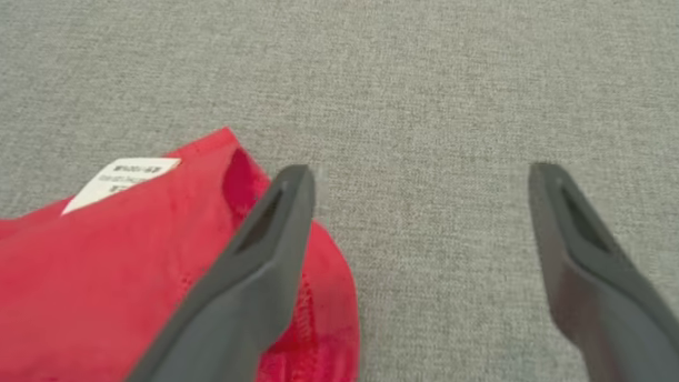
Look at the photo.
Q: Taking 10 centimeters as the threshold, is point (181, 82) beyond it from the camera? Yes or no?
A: Yes.
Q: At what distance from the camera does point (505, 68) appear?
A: Approx. 21.8 centimeters.
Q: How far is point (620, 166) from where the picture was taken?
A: Approx. 18.9 centimeters.
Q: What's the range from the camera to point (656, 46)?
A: Approx. 22.1 centimeters.
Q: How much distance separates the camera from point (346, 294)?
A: Approx. 14.9 centimeters.
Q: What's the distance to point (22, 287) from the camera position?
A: Approx. 13.5 centimeters.
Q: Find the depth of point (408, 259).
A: Approx. 17.5 centimeters.
